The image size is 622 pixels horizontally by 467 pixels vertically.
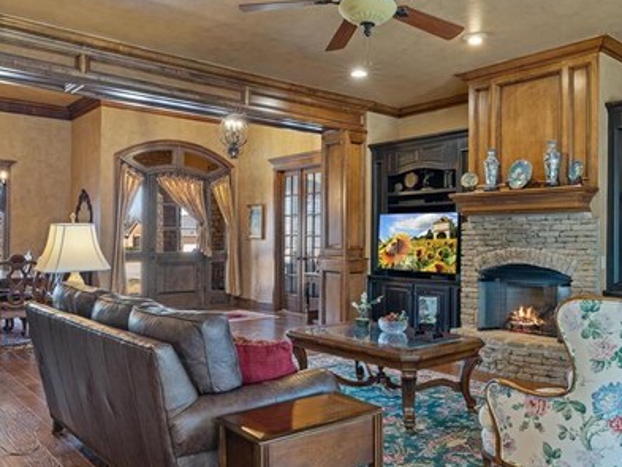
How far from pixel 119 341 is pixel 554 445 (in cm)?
188

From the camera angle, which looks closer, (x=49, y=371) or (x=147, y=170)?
(x=49, y=371)

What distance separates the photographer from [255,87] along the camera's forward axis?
638cm

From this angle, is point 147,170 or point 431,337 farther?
point 147,170

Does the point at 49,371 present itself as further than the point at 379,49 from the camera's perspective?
No

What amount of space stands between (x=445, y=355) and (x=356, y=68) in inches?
132

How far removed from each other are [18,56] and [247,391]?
3980mm

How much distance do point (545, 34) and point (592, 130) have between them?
94cm

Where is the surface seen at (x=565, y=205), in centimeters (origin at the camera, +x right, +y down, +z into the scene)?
(230, -26, 502)

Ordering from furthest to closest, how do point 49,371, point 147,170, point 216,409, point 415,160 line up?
point 147,170, point 415,160, point 49,371, point 216,409

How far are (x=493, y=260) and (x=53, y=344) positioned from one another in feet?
13.4

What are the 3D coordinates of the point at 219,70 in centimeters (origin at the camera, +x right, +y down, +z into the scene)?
(-93, -167, 604)

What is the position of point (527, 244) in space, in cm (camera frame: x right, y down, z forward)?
(213, 11, 548)

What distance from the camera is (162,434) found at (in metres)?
2.28

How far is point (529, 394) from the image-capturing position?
2.34 m

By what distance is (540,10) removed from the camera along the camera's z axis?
14.2 feet

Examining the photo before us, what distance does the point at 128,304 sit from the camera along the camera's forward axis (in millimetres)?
2923

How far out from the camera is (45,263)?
13.1 ft

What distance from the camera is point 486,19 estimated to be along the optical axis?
4.55m

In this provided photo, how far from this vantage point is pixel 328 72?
6124mm

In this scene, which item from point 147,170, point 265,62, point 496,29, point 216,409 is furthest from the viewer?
point 147,170

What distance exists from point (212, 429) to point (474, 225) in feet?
14.3

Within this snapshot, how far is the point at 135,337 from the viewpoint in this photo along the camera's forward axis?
2.47 meters
